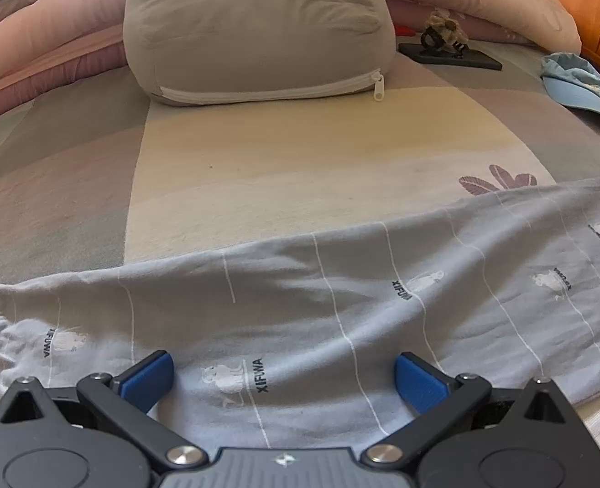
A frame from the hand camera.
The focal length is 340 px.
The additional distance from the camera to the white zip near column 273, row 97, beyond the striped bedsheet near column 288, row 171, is 2.7 inches.
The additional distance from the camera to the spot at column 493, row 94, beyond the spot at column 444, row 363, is 8.1 inches.
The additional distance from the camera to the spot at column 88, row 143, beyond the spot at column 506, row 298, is 4.4 inches.
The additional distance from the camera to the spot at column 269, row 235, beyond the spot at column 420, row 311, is 1.2 inches.
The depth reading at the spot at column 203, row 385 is 5.3 inches.
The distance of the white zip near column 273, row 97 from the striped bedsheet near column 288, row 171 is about 4.5 inches.
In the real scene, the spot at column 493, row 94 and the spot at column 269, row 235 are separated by 14.0 inches, point to point.
